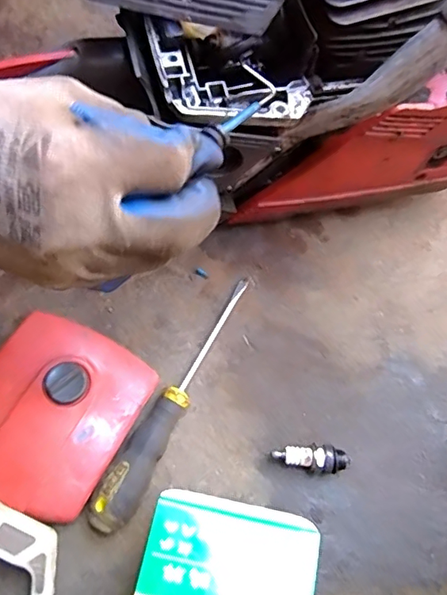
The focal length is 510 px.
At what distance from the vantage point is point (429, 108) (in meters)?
0.280

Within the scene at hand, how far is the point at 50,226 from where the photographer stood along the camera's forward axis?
182 mm

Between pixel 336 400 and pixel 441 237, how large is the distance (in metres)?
0.152

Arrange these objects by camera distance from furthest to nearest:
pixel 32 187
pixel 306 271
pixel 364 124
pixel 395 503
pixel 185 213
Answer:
pixel 306 271, pixel 395 503, pixel 364 124, pixel 185 213, pixel 32 187

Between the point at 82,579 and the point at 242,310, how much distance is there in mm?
199

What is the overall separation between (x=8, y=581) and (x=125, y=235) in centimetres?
24.8

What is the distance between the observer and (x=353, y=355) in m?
0.362

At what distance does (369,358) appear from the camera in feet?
1.187

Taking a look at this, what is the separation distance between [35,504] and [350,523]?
0.197 m

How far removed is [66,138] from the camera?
173 millimetres

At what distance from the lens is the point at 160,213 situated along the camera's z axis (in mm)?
194

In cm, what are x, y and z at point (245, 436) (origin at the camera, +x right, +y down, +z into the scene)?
(1.5, 9.4, 34.5)

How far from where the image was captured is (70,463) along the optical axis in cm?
31.9

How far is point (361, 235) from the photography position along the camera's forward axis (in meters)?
0.392

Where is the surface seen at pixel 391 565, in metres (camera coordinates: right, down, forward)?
(0.105, 0.167, 0.322)

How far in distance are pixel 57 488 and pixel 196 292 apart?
0.157 metres

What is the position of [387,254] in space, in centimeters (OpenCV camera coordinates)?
(12.4, -3.2, 38.8)

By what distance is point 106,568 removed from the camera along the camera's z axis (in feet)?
1.036

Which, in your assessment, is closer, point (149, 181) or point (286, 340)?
point (149, 181)

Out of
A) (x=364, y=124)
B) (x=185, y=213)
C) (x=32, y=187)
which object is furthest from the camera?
(x=364, y=124)

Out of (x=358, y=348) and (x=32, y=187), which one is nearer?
(x=32, y=187)

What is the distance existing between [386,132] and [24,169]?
20.5 centimetres

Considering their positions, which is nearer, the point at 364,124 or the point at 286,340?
the point at 364,124
